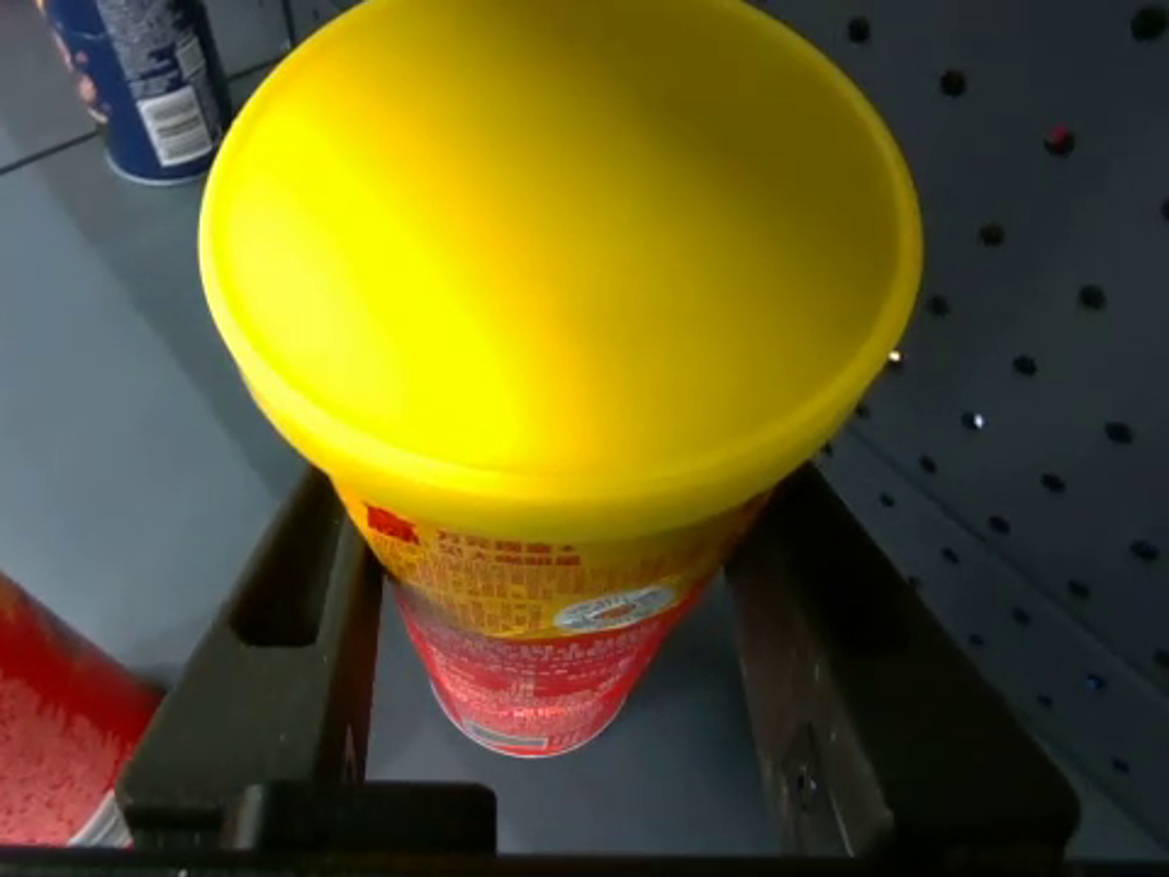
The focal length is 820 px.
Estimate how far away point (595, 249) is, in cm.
7.5
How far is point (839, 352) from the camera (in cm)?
6.9
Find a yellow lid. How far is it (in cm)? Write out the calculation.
Position in the image: (563, 239)
Endpoints: (203, 270), (919, 270)
Apparent span = 919 - 203 = 716 px
Real span ≈ 6.4 cm
Depth = focal length * real span / apparent span = 820 * 6.4 / 716 = 7.3 cm
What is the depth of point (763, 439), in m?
0.067
